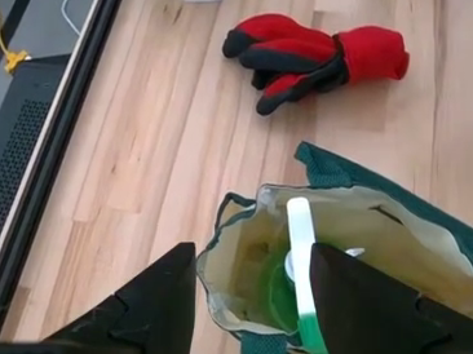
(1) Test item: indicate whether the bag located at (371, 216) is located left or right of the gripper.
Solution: Right.
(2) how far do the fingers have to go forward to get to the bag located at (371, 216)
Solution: Approximately 5.4 in.
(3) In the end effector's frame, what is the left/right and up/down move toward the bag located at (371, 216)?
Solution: 3.2 in to the right and 1.7 in down.
